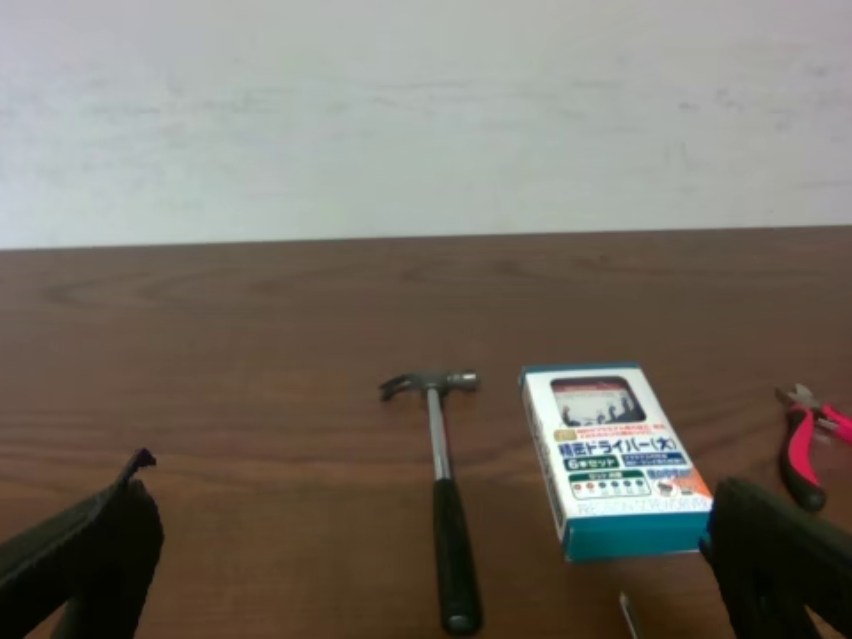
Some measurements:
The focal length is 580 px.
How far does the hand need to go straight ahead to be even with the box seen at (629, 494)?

151 mm

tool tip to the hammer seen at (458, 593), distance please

182 mm

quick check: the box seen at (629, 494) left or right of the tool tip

right

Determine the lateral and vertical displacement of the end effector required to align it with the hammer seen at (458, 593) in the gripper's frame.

right 13 mm; down 146 mm

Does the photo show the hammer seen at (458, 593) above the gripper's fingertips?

no

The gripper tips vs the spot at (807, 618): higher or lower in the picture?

higher

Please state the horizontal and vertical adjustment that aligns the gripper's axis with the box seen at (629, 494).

right 99 mm; down 127 mm

